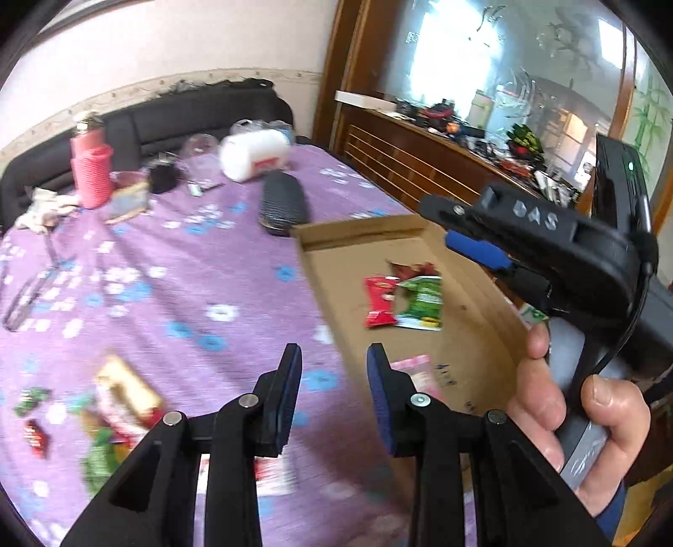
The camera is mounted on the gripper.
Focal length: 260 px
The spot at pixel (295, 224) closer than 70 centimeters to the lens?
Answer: yes
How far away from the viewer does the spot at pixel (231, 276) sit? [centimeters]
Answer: 26.5 centimeters
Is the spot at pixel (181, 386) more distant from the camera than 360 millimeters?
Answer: no
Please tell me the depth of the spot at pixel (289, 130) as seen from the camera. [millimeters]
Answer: 1051 millimeters
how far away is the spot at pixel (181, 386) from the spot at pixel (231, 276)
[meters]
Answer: 0.131 meters
